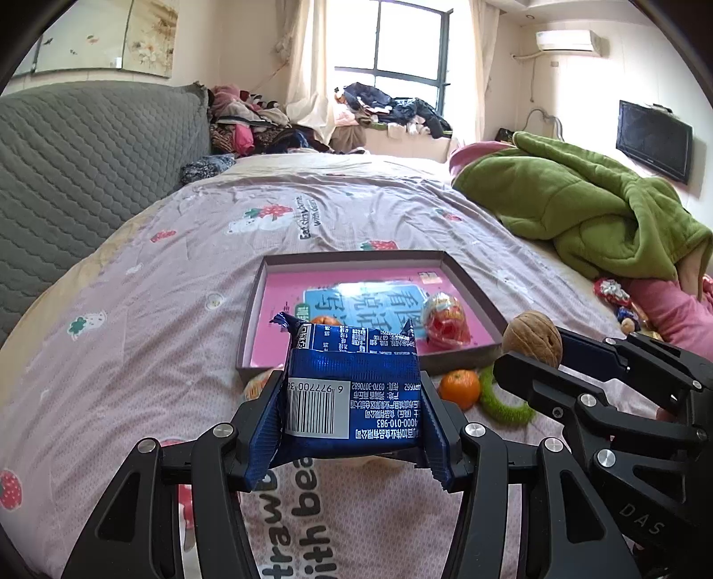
Prompt: I'd like to know which is nearer the camera: the point at x=371, y=400 or the point at x=453, y=96.
Response: the point at x=371, y=400

Prompt: Along the viewing direction, how far away is the point at x=121, y=337?
Response: 262 mm

Prompt: Let me know the depth of the point at x=290, y=448.
Response: 88 mm

Prompt: Which is farther out, the point at x=157, y=340 or the point at x=484, y=442?
Response: the point at x=157, y=340

Prompt: How far does the point at x=290, y=448 sit from the point at x=484, y=442?
Response: 66 mm

